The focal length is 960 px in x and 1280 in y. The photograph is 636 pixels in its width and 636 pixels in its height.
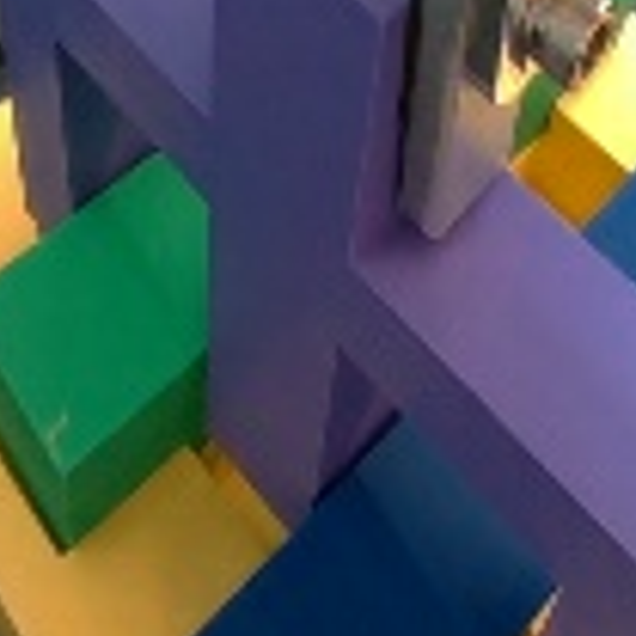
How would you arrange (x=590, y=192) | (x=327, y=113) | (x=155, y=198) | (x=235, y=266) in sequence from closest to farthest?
(x=327, y=113) < (x=235, y=266) < (x=155, y=198) < (x=590, y=192)

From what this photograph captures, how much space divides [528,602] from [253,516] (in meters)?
0.095

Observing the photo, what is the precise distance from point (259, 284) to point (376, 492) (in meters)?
0.040

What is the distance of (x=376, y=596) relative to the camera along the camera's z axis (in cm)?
17.0

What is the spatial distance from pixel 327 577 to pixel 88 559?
0.059 m

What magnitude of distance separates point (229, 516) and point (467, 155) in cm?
10.1

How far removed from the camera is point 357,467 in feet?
0.600

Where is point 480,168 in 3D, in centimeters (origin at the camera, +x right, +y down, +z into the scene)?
(2.3, -1.6, 13.9)

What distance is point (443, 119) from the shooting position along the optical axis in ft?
0.402

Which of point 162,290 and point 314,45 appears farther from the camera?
point 162,290

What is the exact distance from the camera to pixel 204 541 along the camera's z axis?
0.206m

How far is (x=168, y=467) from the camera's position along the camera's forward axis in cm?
21.4

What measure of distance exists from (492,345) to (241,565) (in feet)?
0.287

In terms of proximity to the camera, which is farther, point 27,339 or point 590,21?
point 27,339

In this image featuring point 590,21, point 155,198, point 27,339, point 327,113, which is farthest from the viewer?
point 155,198

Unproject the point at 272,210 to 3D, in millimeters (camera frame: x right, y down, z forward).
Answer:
(-7, -13, 149)

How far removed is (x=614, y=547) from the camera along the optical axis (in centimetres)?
12.5

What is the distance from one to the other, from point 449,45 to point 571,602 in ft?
0.204

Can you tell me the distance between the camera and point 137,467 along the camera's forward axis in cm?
20.5

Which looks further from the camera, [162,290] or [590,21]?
[162,290]

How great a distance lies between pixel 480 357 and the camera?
135 millimetres

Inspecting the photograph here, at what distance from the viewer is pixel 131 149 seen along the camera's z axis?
0.219 m

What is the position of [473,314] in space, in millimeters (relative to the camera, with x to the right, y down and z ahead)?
(22, 0, 138)
